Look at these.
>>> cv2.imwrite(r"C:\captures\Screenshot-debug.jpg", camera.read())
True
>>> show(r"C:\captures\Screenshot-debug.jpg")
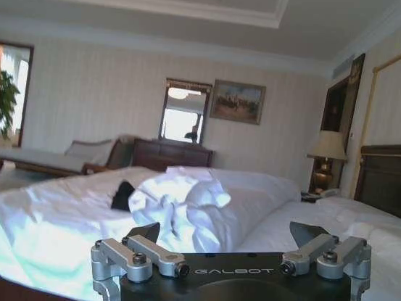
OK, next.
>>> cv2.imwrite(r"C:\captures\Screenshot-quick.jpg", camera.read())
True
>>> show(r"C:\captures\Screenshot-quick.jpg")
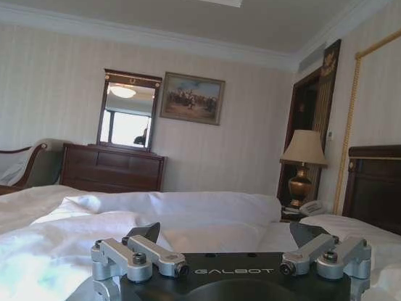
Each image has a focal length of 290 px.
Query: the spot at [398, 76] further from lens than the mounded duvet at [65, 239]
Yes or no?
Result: Yes.
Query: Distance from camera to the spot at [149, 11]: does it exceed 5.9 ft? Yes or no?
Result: Yes.
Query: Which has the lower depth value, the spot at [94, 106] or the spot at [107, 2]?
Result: The spot at [107, 2].
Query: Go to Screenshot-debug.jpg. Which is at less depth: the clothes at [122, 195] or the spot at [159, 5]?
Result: The clothes at [122, 195].
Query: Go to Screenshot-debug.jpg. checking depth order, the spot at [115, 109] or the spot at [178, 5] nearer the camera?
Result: The spot at [178, 5].
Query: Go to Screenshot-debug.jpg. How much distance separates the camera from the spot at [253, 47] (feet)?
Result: ~13.9 ft.
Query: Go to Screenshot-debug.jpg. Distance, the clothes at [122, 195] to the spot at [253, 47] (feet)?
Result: ~11.7 ft.
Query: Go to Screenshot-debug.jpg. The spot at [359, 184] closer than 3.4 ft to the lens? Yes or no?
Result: No.
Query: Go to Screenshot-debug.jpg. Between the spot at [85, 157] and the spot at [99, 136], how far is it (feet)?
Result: ~1.4 ft.
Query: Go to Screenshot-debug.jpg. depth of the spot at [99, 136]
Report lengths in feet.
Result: ~15.4 ft.
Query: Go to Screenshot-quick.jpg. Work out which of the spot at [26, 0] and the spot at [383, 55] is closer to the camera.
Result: The spot at [383, 55].
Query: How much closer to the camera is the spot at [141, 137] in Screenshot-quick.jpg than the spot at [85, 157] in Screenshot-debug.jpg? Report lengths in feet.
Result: 2.4 ft.
